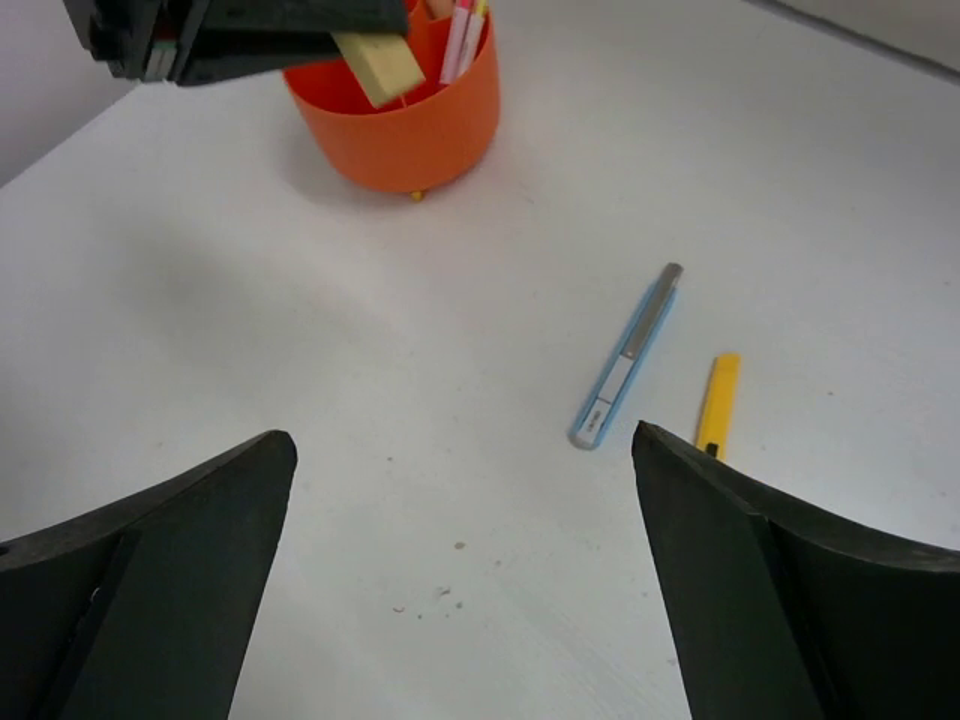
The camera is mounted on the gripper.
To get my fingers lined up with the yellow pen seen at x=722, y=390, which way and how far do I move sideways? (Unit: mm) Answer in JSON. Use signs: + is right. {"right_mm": 151}
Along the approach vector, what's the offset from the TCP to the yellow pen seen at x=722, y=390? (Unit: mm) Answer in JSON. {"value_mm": 135}
